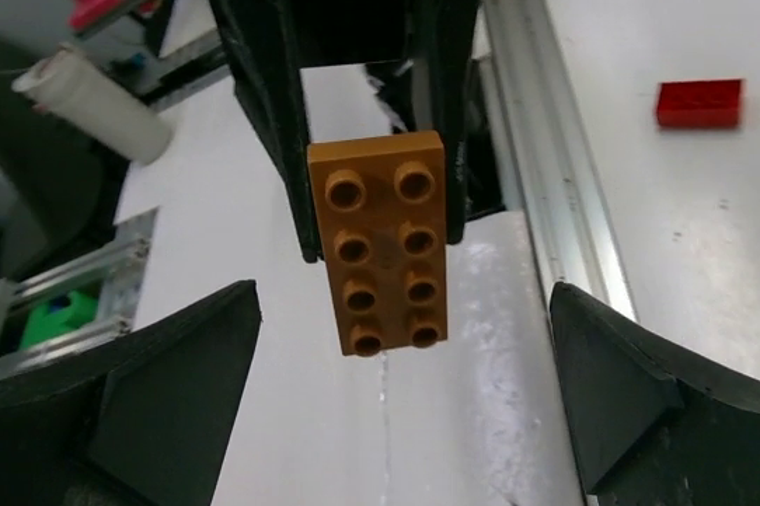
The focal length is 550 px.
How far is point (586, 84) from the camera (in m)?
0.529
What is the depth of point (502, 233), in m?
0.487
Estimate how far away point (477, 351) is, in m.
0.448
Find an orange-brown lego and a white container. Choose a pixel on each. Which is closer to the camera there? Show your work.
Orange-brown lego: at (376, 185), depth: about 12.7 cm
White container: at (65, 83), depth: about 71.3 cm
Comparison: 12.7 < 71.3
Closer: orange-brown lego
